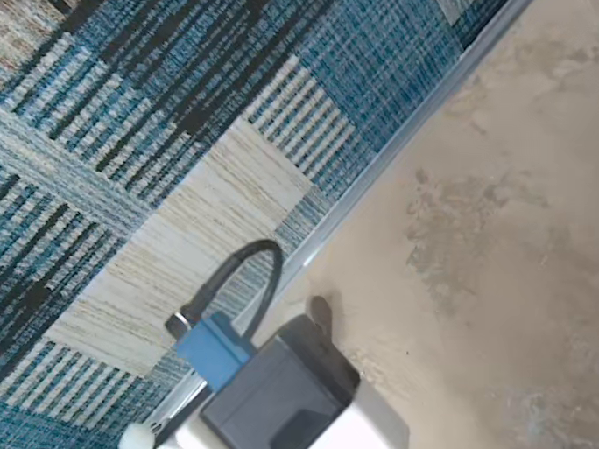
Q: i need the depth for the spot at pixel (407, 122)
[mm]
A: About 630 millimetres.
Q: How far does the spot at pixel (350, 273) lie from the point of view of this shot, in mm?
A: Depth: 522 millimetres.
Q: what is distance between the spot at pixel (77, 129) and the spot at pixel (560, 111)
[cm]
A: Somewhere around 38.4 centimetres.
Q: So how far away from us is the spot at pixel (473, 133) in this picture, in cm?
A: Close to 50.6 centimetres.
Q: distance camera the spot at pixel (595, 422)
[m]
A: It's roughly 0.332 metres from the lens.
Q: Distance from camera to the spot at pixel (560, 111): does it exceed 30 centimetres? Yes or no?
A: yes
